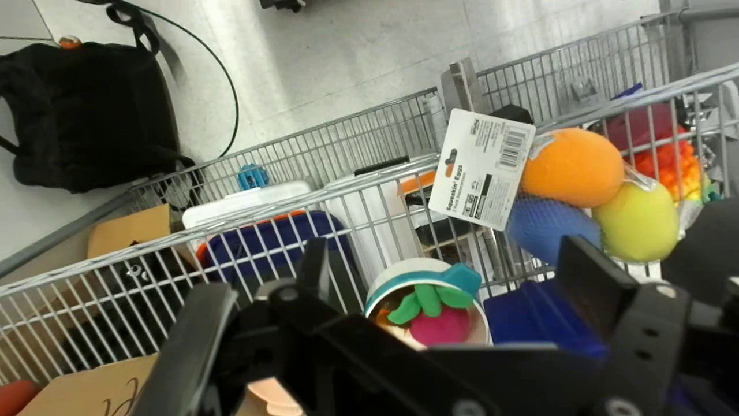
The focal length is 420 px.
how wide is the orange ball at (573, 174), more than 3 centimetres? Yes
From the orange ball at (573, 174), how far is the yellow-green ball at (637, 217)? A rough figure will do. Write numbers in words. Seven centimetres
